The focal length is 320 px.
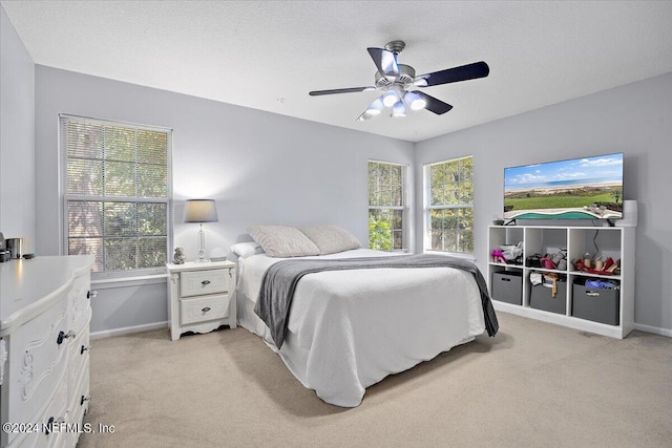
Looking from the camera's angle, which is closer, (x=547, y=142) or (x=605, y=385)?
(x=605, y=385)

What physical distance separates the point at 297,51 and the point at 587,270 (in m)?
3.40

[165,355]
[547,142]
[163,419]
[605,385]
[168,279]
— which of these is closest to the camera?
[163,419]

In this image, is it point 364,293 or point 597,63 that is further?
point 597,63

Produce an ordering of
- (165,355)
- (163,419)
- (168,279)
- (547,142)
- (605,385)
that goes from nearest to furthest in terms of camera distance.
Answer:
(163,419) < (605,385) < (165,355) < (168,279) < (547,142)

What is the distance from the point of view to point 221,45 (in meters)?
2.45

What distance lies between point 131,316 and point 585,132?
5.12 metres

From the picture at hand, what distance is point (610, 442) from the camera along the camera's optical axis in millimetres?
1583

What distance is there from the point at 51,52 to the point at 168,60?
88 centimetres

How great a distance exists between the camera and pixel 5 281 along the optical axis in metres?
1.02

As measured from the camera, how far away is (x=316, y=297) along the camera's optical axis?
6.66 feet

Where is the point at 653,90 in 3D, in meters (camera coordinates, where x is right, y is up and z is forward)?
(3.03, 1.27, 3.04)

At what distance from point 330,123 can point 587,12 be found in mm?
2913

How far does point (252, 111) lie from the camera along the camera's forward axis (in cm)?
384

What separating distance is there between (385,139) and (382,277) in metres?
3.37

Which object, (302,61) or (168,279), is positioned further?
(168,279)

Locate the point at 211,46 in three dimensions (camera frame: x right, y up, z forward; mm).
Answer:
(-960, 1369, 2459)

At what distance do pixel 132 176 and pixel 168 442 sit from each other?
2546mm

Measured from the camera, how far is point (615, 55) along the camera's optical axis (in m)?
2.61

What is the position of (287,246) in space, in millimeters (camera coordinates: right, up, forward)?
(-518, -234, 3379)

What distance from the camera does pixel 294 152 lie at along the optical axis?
4168 mm

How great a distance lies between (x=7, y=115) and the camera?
2.11 meters

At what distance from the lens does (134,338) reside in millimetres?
2969
